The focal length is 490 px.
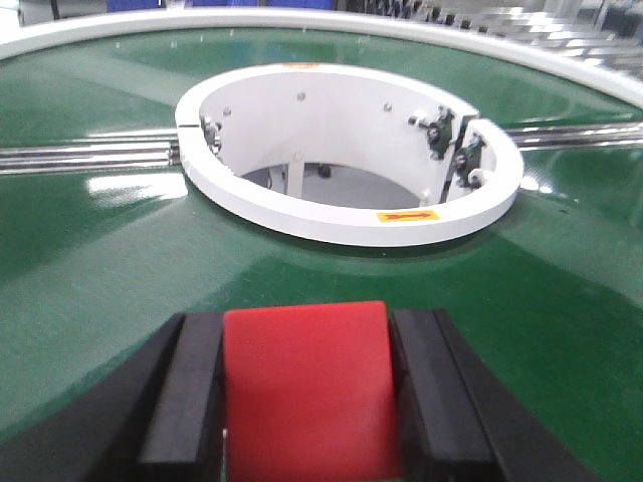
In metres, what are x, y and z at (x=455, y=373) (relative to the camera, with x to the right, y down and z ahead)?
(0.028, 0.029, 0.096)

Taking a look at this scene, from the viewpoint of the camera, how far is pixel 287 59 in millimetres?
1332

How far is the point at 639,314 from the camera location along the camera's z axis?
1.918ft

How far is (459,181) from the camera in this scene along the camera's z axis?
96.7cm

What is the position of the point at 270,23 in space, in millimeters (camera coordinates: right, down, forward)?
(-127, -631, 1590)

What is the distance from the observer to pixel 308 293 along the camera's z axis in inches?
22.50

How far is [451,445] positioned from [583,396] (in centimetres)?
48.7

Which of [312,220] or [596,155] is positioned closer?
[312,220]

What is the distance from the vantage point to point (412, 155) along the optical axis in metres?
1.12

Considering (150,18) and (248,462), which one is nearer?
(248,462)

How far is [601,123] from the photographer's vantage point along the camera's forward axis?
1091 millimetres

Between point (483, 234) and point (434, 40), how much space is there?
3.437ft

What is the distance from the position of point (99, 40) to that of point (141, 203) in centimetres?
84.8

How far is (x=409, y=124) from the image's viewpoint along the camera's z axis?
1094mm

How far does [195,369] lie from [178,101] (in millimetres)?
996

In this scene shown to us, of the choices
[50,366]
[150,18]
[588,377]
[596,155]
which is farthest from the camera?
[150,18]

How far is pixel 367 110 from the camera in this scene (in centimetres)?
116.3

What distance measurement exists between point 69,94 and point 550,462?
111.0cm

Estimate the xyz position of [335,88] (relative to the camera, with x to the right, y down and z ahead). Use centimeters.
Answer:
(5.7, -30.8, 115.6)

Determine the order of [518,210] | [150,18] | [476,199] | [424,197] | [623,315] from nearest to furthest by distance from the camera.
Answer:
[623,315]
[476,199]
[518,210]
[424,197]
[150,18]

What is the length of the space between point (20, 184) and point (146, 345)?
73.0 centimetres

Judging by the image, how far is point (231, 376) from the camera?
0.10 m
